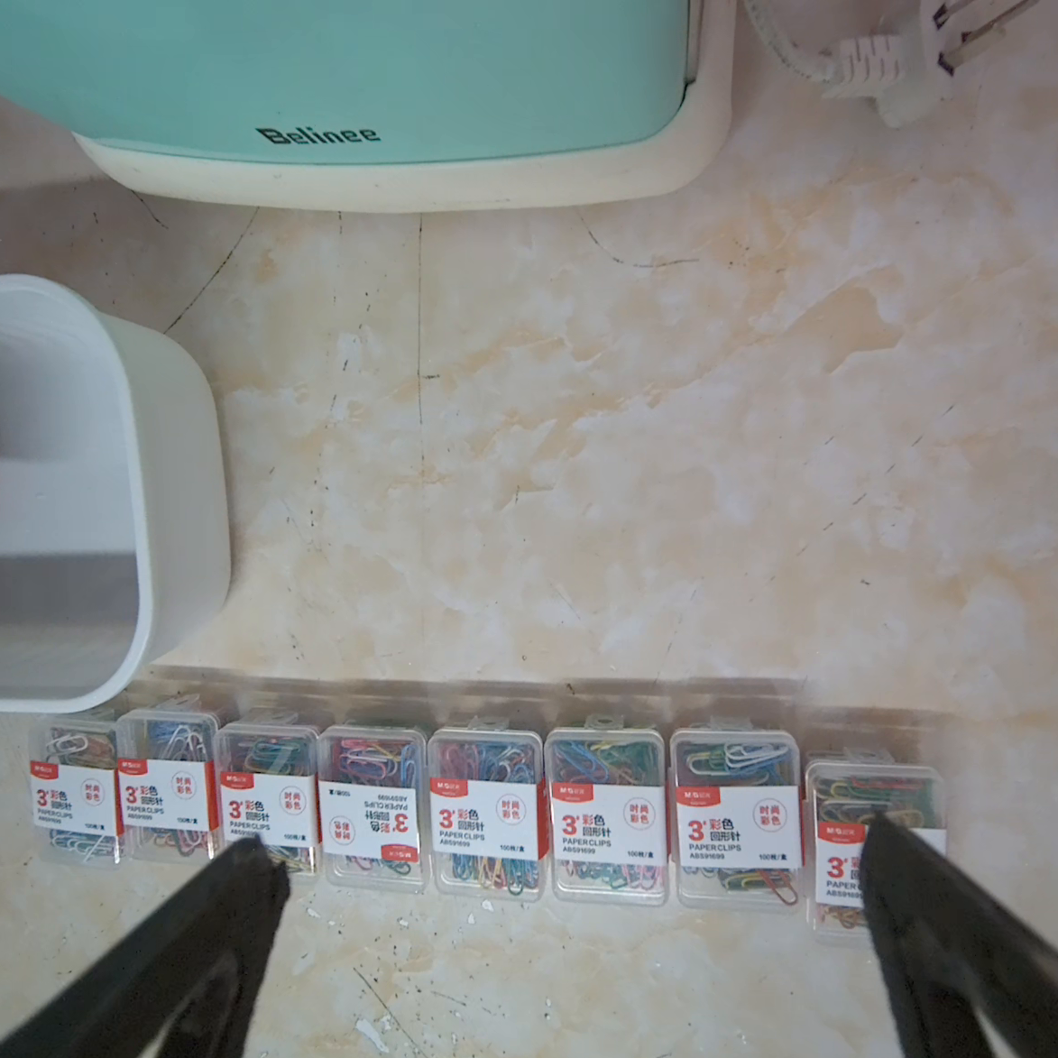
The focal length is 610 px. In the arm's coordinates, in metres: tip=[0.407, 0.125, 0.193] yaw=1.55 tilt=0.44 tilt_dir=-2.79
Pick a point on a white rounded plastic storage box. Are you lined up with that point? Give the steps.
White rounded plastic storage box: at (87, 576)
Spot straight below the gripper: (642, 622)
Gap right in the image ~ -0.289 m
Gap up in the image ~ 0.011 m
Image right, in the arm's axes = (cos(yaw), sin(yaw)) = (cos(1.55), sin(1.55)) = (0.021, 1.000)
Image up, in the arm's axes = (-sin(yaw), cos(yaw)) = (-1.000, 0.021)
Move = gap right * image right + gap up * image up = -0.289 * (0.021, 1.000) + 0.011 * (-1.000, 0.021) = (-0.017, -0.289) m
Goal = tip + move = (0.407, 0.125) + (-0.017, -0.289) = (0.390, -0.164) m
Length of the move = sqrt((-0.017)**2 + (-0.289)**2) = 0.289 m
Lined up (within 0.02 m)? 0.289 >= 0.02, so no
